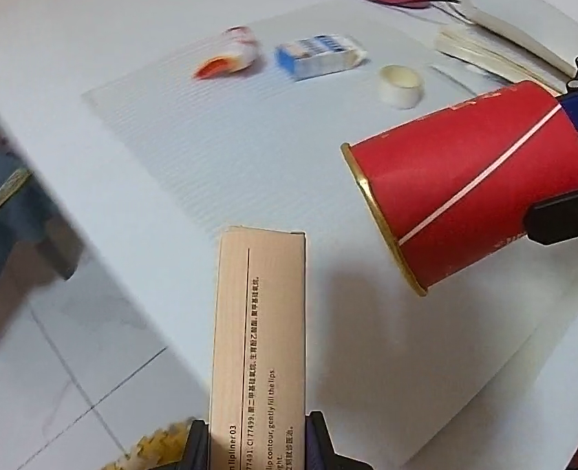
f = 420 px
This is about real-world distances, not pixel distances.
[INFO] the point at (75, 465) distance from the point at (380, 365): 86.3 cm.
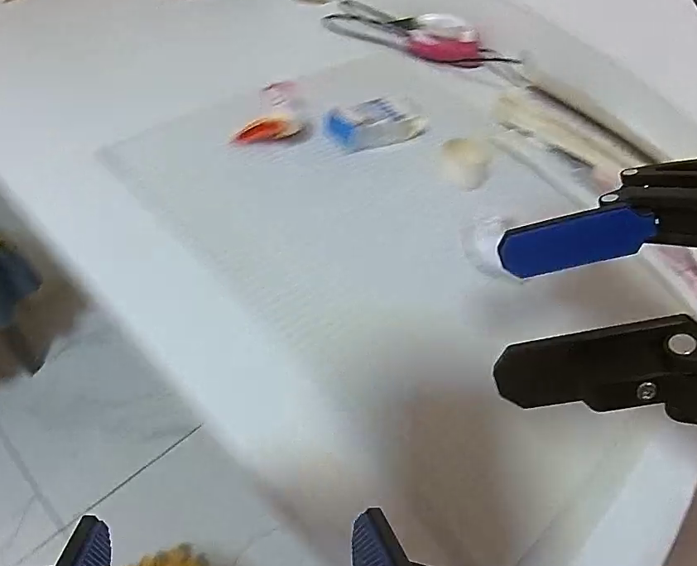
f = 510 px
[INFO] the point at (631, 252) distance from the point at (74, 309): 119.0 cm.
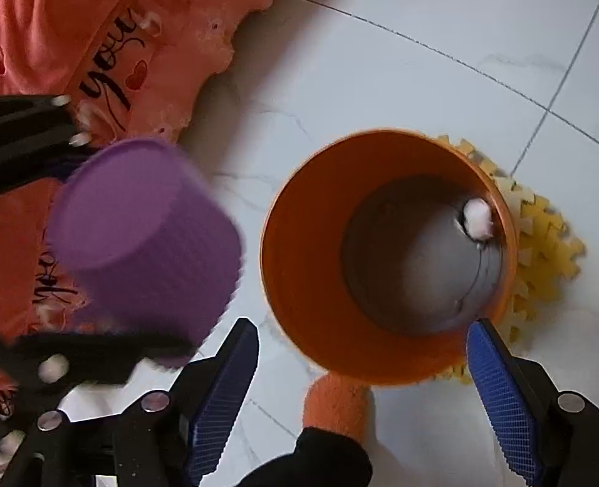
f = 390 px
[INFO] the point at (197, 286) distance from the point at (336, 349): 27.4 cm.
